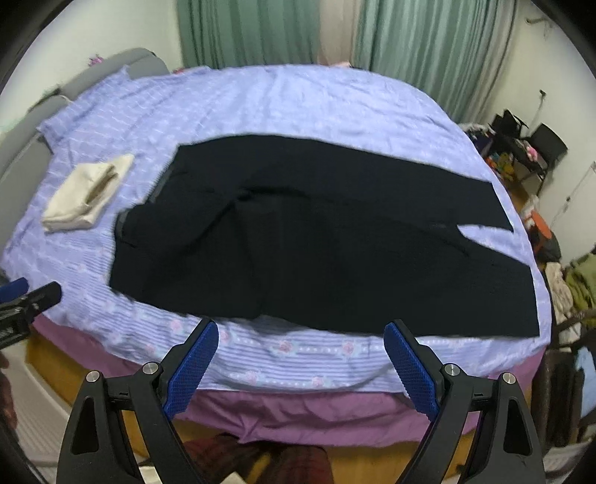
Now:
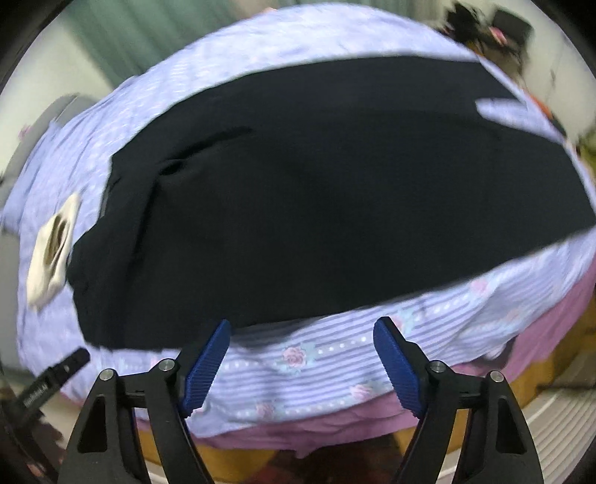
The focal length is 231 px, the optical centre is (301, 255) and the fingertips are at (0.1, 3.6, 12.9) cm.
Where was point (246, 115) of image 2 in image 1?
[304, 180]
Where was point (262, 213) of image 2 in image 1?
[298, 257]
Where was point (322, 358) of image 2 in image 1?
[300, 353]
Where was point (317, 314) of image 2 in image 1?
[307, 325]
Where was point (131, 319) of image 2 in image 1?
[168, 286]
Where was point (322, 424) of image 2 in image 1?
[279, 407]
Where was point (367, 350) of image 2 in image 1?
[329, 357]
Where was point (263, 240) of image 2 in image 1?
[293, 273]
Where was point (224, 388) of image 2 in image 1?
[230, 353]
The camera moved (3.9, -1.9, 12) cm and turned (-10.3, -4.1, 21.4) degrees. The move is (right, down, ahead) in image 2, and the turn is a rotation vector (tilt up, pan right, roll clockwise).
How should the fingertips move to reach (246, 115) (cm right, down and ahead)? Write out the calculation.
Match in image 1: (304, 180)
Lens distortion: too large to triangulate
Depth ≈ 25.7 cm
Right of the camera ≈ -7.3 cm
Down from the camera ≈ -18.5 cm
From the fingertips = (right, down, depth) - fingertips = (-7.3, -18.5, 25.7) - (0.1, 3.6, 12.9) = (-7.4, -22.1, 12.8) cm
Between the fingers? no
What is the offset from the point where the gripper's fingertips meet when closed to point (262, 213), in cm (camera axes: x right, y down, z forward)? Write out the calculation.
Match in image 1: (298, 257)
Lens distortion: small
Without the rotation = (298, 257) rotated by (10.3, 4.1, -21.4) degrees = (307, 214)
Shift in x = 307 - 262 = 45 px
Pixels from centre = 307 - 301 = 6 px
Depth = (focal length · move right - pixels from centre · move ahead) / shift = (231 · 3.9 - 6 · 12) / 45 = (900.9 - 72) / 45 = 828.9 / 45 = 18.4 cm
Right of the camera ≈ -3.2 cm
Down from the camera ≈ -3.5 cm
From the fingertips = (right, down, depth) - fingertips = (-3.2, -3.5, 18.4) - (0.1, 3.6, 12.9) = (-3.3, -7.1, 5.5) cm
Between the fingers? no
